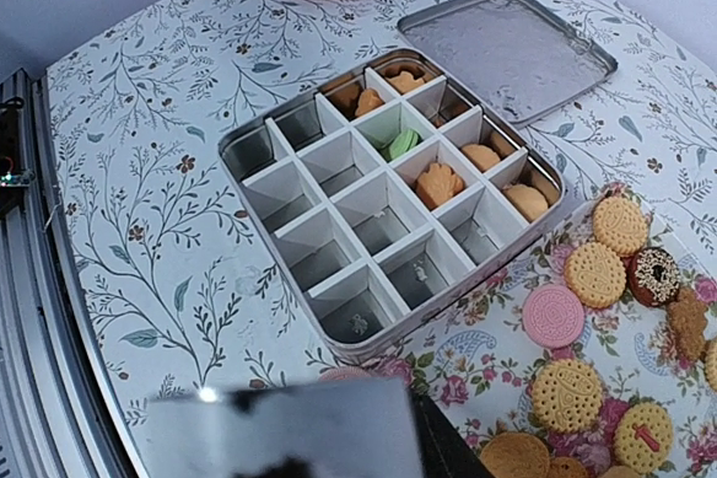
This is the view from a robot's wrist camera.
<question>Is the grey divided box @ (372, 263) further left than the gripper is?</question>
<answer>no</answer>
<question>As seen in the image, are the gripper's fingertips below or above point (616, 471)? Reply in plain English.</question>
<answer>The gripper's fingertips appear above point (616, 471) in the image.</answer>
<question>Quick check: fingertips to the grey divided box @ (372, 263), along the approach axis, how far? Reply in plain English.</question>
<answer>Only counting the approach direction, the grey divided box @ (372, 263) is forward of the fingertip plane by 13.5 centimeters.</answer>
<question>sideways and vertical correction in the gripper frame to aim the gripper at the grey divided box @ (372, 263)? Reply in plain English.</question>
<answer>In the end effector's frame, pointing the fingers straight at the grey divided box @ (372, 263) calls for a shift of 2.5 centimeters right and 4.5 centimeters down.</answer>
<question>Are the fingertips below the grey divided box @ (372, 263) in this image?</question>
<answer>Yes.</answer>
